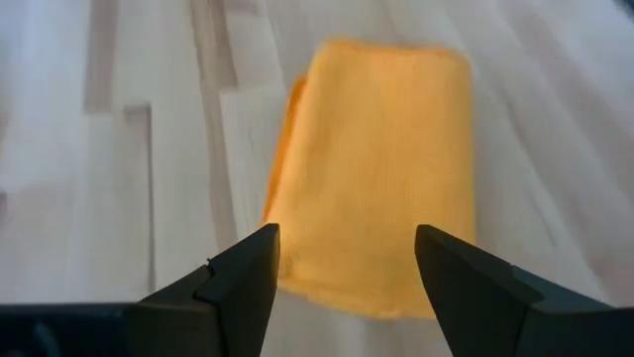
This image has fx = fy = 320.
will need to grip the orange towel at (372,174), how wide is it
Measure in cm.
10.4 centimeters.

